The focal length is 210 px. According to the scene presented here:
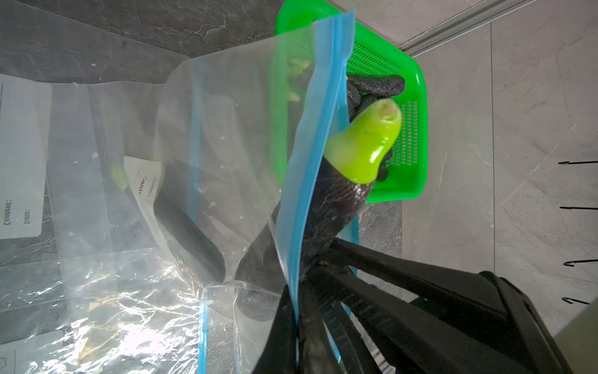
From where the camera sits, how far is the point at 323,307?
91 mm

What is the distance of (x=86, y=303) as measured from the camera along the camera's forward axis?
219 mm

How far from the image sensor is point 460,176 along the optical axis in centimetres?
53.7

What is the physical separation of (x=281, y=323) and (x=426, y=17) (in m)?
0.69

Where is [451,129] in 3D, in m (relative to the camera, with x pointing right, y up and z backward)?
(0.407, 0.122, -0.554)

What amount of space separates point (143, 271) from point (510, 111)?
0.73m

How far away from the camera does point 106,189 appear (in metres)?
0.23

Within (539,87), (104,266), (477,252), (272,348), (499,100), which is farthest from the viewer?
(477,252)

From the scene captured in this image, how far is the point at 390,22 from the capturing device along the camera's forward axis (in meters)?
0.52

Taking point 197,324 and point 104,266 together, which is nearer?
point 104,266

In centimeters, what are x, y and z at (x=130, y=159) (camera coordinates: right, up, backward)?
(-18.9, 2.1, -23.5)

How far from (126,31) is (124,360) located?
350mm

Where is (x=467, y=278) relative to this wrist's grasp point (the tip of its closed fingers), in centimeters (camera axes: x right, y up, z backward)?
(8.0, 0.6, -0.4)

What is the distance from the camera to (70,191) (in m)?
0.21

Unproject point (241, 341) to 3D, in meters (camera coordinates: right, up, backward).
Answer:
(-0.084, -0.226, -0.310)

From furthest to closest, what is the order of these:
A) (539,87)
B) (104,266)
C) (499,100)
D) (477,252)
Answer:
(477,252)
(499,100)
(539,87)
(104,266)

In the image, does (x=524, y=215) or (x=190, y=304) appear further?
(x=524, y=215)

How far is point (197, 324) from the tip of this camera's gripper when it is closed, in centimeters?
26.3

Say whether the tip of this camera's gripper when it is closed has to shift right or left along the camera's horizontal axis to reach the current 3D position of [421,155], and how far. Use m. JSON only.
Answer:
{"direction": "right", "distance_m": 0.266}

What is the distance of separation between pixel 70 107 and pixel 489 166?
740 mm

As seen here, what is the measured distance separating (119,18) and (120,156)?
0.14 m

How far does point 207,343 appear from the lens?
28.7cm

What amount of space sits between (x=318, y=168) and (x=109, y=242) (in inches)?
10.54

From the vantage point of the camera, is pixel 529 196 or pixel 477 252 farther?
pixel 477 252

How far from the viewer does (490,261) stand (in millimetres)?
490

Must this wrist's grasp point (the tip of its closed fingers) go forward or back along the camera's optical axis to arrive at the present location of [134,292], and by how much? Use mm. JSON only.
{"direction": "forward", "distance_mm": 146}

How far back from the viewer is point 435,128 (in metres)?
0.58
